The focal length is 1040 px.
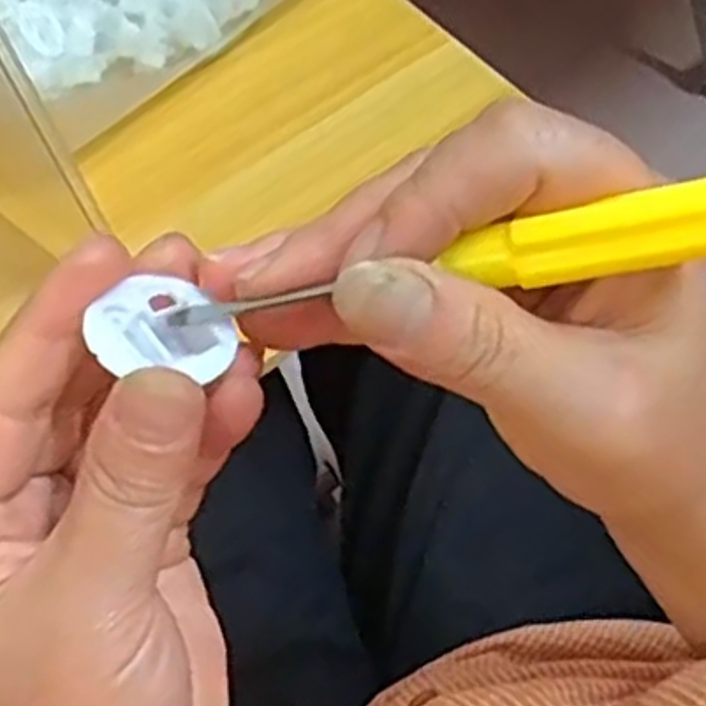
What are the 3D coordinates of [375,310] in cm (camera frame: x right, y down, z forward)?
(0.5, -0.8, 20.4)

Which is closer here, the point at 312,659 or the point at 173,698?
the point at 173,698

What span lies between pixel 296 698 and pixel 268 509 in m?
0.094

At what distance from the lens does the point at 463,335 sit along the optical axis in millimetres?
209

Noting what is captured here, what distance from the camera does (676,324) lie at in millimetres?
222

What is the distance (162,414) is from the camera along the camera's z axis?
0.721 feet

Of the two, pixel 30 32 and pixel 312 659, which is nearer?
pixel 312 659

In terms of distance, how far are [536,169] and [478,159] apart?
12 mm

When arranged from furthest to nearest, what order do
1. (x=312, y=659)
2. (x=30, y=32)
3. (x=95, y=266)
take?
(x=30, y=32) > (x=312, y=659) > (x=95, y=266)

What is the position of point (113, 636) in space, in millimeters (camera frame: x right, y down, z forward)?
(-49, 59, 222)

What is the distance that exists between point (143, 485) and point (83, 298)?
0.144 feet

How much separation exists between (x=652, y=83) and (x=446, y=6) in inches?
16.83

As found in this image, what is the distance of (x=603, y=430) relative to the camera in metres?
0.213

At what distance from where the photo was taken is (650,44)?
1.453 metres

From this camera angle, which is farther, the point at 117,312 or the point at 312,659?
the point at 312,659

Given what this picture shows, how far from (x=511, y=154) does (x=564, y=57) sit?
59.06 inches

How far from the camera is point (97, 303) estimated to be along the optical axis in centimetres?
23.5

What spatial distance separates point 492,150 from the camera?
0.667ft

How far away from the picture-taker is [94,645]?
8.66 inches

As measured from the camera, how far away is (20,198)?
0.581 m

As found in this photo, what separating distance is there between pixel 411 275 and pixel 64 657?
10.6 centimetres

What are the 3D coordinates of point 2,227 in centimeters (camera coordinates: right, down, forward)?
(-18.6, -6.7, 57.1)

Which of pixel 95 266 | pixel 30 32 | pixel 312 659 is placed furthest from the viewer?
pixel 30 32
